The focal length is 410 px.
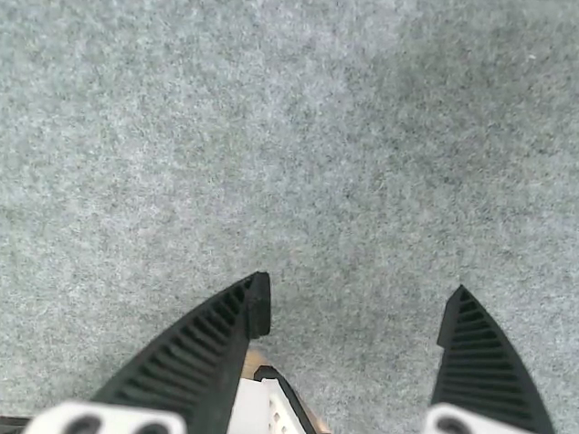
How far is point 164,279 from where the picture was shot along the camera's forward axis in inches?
9.71

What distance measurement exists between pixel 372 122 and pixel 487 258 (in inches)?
4.25

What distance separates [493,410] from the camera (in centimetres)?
7.9

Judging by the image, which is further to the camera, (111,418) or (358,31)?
(358,31)

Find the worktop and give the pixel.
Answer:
(269,135)

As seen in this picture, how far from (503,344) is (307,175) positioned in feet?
0.493

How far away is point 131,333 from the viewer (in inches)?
10.06

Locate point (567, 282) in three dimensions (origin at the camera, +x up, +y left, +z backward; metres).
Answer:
(-0.040, -0.171, -0.251)

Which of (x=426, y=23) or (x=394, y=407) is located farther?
(x=394, y=407)

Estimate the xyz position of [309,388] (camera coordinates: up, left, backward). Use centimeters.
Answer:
(-11.1, -1.3, -26.7)

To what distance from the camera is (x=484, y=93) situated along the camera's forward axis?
221 mm

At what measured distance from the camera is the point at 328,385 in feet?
0.872

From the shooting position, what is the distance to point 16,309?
0.818 feet

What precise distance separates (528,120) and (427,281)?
10.7cm

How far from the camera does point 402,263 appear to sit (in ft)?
0.803

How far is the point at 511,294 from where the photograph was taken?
252 mm

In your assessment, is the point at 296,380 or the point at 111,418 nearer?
the point at 111,418

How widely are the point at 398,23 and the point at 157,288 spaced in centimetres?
19.9
